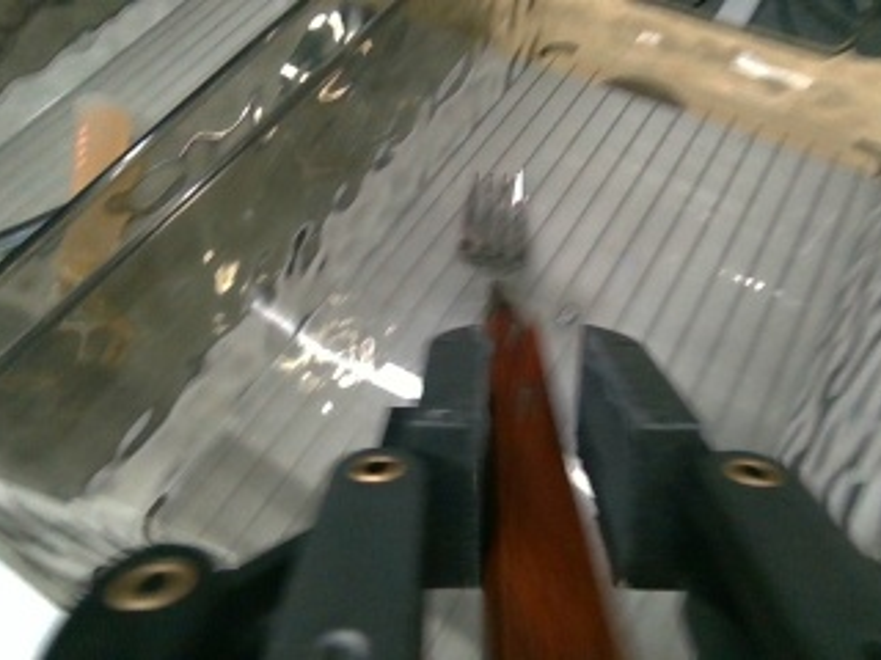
Q1. How much jaw opening does the fork @ (494,226) require (mm)?
A1. 23 millimeters

Q2. What is the depth value of the fork @ (494,226) (mm)?
A2. 220 millimeters

